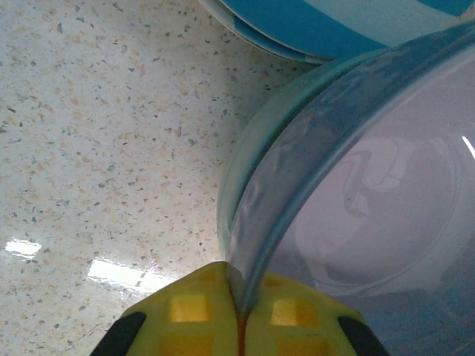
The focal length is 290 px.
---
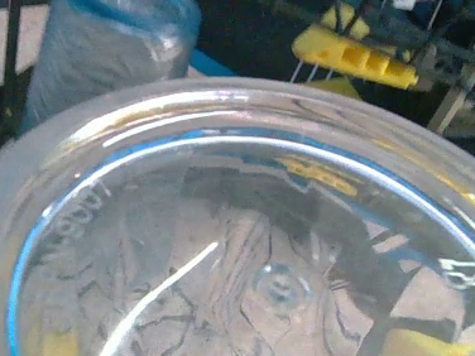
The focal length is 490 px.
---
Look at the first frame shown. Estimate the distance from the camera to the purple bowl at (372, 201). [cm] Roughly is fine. 12cm or so.
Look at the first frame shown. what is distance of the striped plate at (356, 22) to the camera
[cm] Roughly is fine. It's about 14cm away.
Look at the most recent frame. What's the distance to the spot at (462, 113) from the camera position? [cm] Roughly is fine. 29cm.
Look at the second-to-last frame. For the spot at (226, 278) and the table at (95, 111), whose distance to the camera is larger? The table at (95, 111) is more distant.
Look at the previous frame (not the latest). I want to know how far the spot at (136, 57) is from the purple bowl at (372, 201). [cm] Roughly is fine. I get 13cm.
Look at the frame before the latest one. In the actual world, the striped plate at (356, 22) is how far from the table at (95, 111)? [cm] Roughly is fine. 14cm or so.
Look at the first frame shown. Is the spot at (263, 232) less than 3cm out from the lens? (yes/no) No.
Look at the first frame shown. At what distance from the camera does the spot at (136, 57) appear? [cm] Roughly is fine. Approximately 15cm.
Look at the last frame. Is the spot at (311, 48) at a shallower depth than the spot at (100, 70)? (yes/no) No.
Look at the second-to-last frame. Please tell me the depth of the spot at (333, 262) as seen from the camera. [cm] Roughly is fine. It's about 13cm away.
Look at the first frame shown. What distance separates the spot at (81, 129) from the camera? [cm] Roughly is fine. It's roughly 15cm from the lens.
